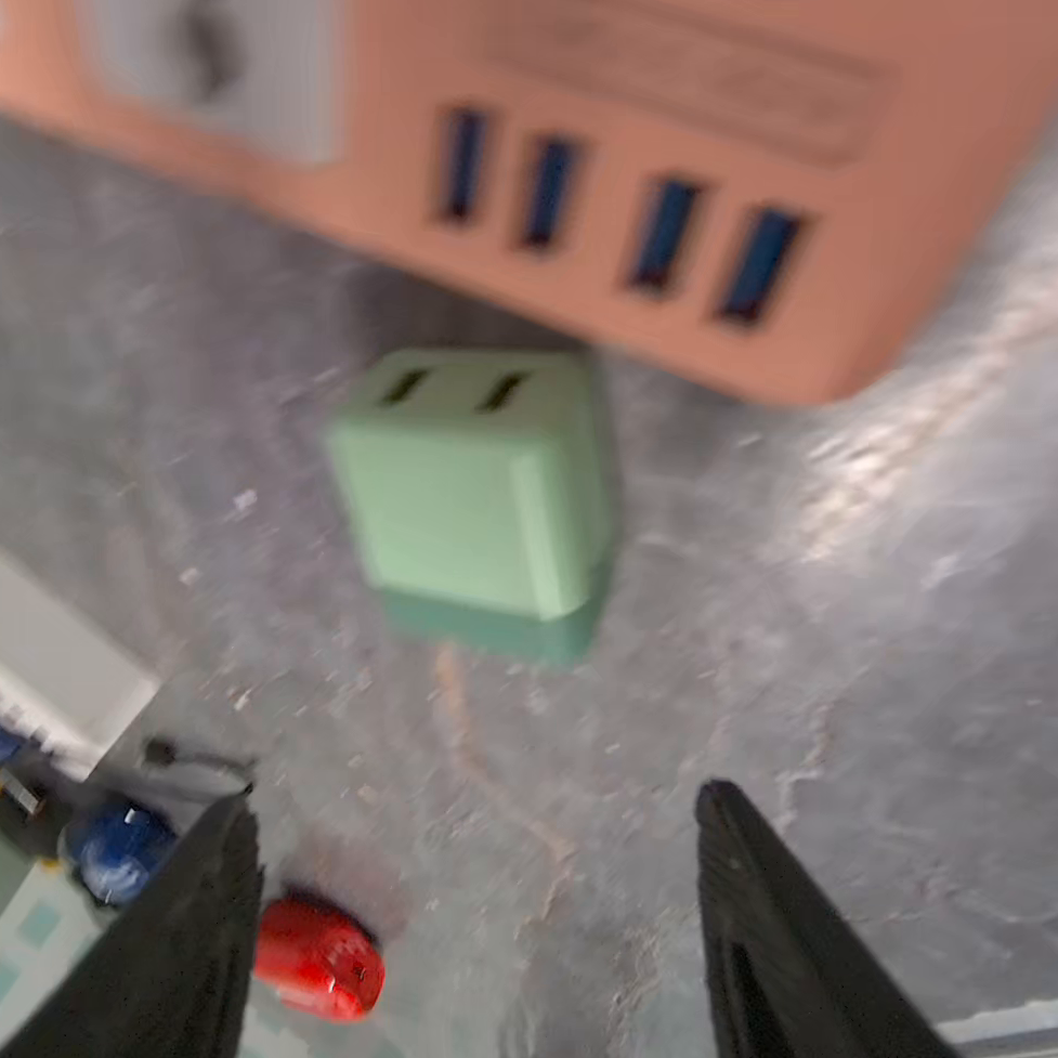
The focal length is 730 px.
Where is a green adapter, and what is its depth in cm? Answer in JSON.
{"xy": [477, 501], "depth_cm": 11.5}
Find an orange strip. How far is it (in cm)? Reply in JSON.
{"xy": [572, 39], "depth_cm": 6.6}
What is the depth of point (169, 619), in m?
0.249
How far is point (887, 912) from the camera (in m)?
0.173
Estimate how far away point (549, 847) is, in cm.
22.7
